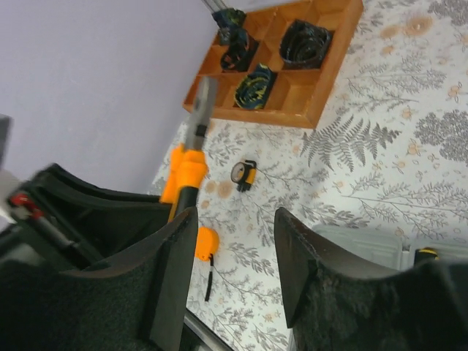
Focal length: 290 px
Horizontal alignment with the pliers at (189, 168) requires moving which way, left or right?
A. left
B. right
A
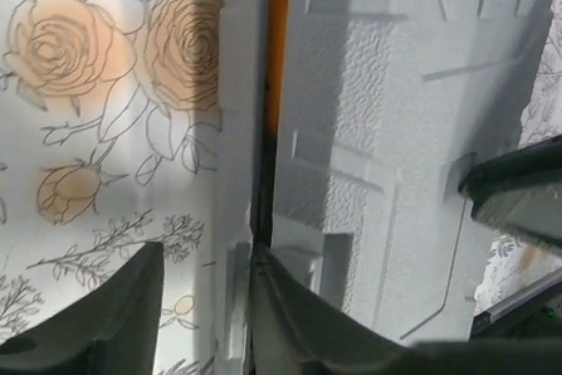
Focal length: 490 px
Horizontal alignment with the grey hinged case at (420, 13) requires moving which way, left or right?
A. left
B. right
B
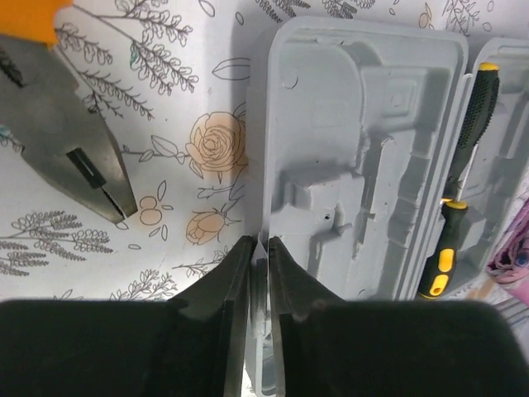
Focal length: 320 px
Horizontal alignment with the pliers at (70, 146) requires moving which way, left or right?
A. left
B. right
A
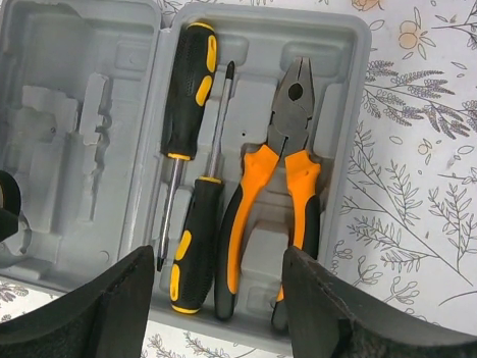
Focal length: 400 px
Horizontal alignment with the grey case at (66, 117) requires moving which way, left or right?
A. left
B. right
A
